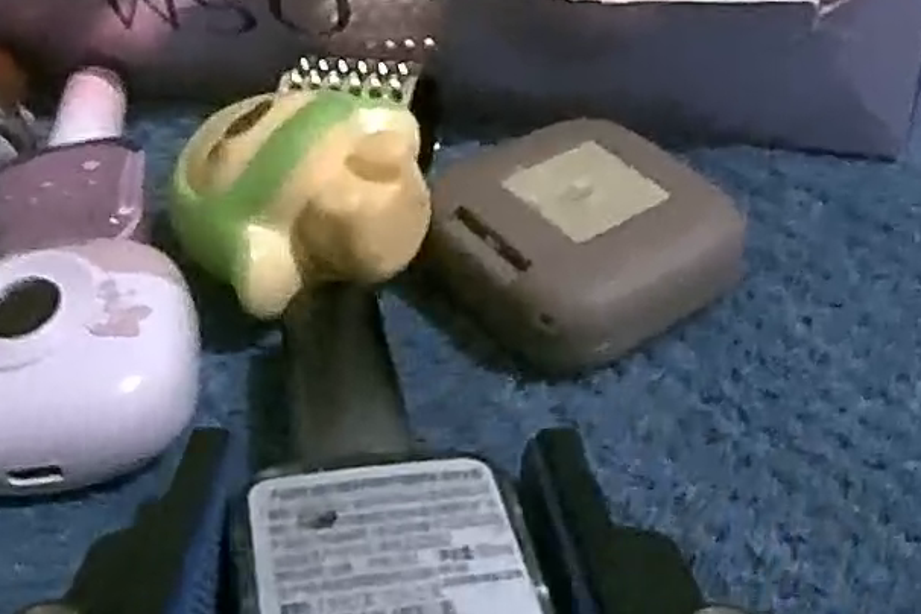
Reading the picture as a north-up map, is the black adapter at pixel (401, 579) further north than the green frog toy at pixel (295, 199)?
no
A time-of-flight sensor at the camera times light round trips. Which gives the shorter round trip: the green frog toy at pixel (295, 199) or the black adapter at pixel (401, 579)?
the black adapter
